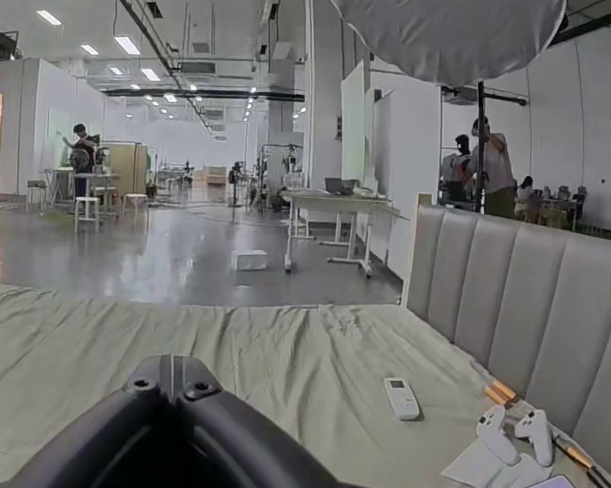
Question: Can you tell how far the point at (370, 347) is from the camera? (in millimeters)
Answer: 1021 millimeters

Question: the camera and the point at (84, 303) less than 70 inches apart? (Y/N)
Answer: Y

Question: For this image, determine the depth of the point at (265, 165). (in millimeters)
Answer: 7314 millimeters

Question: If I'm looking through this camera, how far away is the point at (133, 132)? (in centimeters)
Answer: 679.5 centimeters

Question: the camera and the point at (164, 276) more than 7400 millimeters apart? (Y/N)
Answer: N

